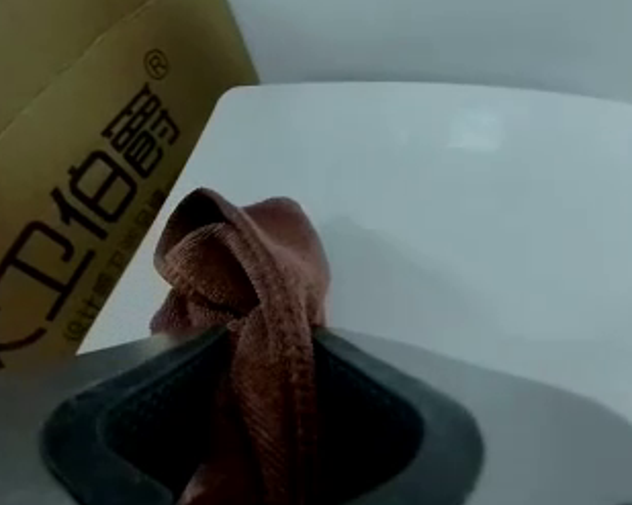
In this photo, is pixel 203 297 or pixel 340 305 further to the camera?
pixel 340 305

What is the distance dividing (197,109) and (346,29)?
0.733 ft

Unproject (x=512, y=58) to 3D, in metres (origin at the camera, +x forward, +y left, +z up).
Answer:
(0.178, -0.147, 0.128)

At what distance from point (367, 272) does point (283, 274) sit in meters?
0.071

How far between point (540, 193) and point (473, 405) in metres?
0.110

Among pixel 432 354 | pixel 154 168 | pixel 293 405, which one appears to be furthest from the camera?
pixel 154 168

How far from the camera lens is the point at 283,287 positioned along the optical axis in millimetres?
102

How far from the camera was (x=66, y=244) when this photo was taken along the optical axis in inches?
9.20

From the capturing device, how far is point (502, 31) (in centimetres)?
16.3

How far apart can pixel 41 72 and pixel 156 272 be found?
192 mm

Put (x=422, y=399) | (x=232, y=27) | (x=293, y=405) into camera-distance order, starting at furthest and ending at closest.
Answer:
1. (x=232, y=27)
2. (x=293, y=405)
3. (x=422, y=399)

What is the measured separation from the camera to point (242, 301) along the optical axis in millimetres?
111

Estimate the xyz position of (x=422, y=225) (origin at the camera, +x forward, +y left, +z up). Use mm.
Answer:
(162, -56, 13)

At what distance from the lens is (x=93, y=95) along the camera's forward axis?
21.1 centimetres

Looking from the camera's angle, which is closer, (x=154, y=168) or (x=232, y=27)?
(x=154, y=168)

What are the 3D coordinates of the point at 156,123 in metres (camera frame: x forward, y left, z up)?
(0.287, 0.174, 0.136)

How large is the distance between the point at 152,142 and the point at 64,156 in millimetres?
101

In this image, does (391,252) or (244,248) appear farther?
(391,252)

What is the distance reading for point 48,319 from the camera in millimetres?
231

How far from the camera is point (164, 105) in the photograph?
289 millimetres

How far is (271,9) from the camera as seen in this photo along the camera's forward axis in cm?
19.5

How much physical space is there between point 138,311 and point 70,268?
0.127 meters

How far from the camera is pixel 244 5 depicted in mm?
197
